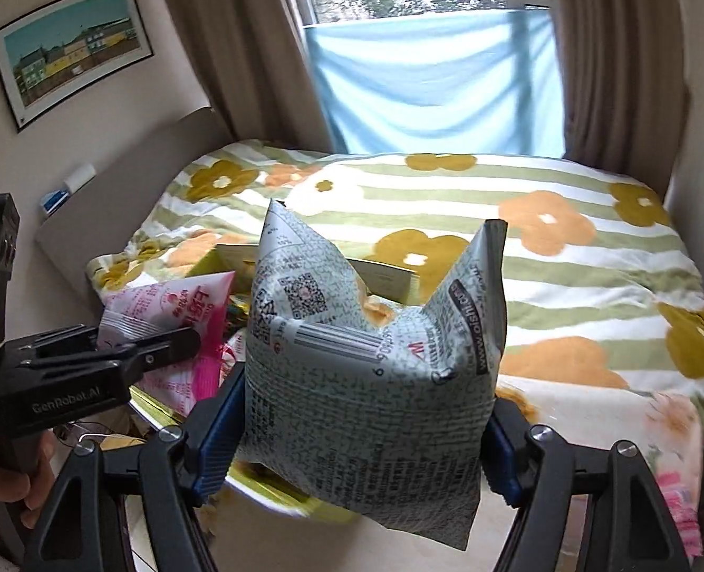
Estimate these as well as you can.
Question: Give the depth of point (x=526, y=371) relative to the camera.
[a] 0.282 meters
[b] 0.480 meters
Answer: b

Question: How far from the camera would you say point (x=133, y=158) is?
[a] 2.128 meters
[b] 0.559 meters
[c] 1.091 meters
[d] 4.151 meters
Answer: c

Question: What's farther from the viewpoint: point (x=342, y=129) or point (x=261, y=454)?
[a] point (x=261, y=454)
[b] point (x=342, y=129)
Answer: b

